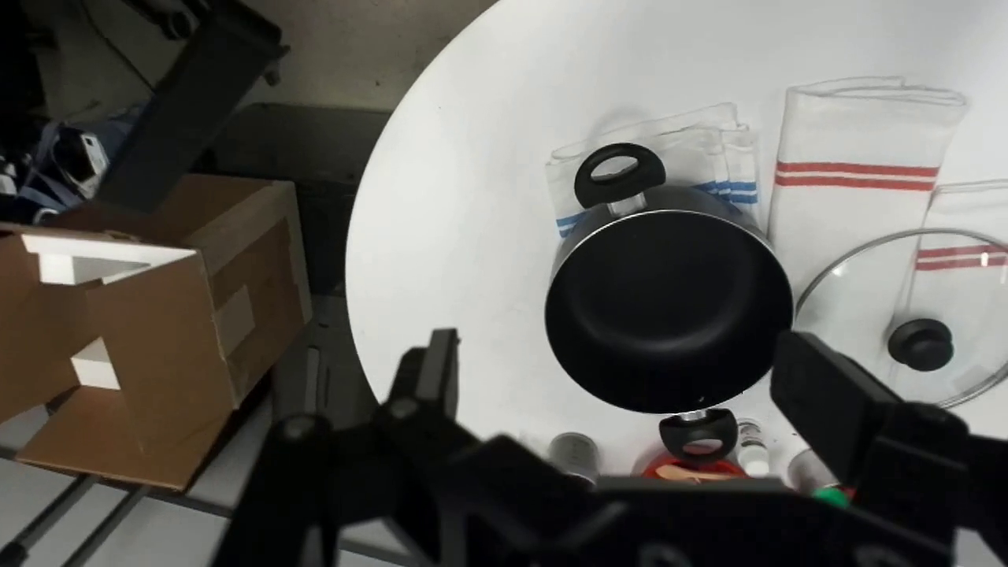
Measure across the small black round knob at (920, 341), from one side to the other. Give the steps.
Physical size ≈ 5.7 cm
Edge pixels: (920, 319), (920, 371)
Size in pixels = 371 - 319 = 52 px
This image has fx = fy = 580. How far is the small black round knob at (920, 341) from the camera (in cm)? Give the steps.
Depth = focal length × physical size / size in pixels = 580 × 5.7 / 52 = 63.6 cm
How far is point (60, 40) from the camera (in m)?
1.644
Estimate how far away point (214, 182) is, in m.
1.010
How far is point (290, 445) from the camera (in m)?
0.101
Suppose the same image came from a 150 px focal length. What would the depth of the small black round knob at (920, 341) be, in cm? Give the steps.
Depth = focal length × physical size / size in pixels = 150 × 5.7 / 52 = 16.4 cm
